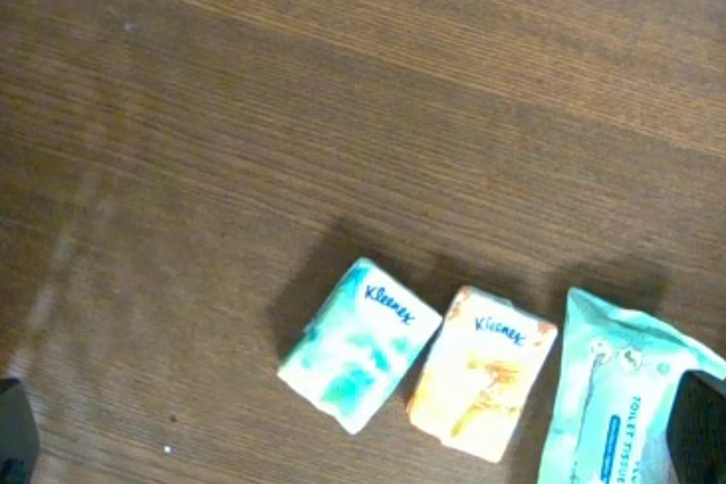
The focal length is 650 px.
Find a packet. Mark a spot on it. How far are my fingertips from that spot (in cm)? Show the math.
Where the fingertips would meet: at (352, 411), depth ≈ 9.5 cm
Packet: at (369, 330), depth ≈ 32.7 cm
Forward = object depth − fingertip depth = 32.7 − 9.5 = 23.2 cm
Right of the fingertips ≈ 0.7 cm
Down from the fingertips ≈ 4.0 cm
Straight-line distance = √(forward² + right² + down²) = √(23.2² + 0.7² + 4.0²) = 23.6 cm
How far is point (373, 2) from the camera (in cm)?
37.1
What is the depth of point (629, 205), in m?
0.354
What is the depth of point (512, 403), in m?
0.325
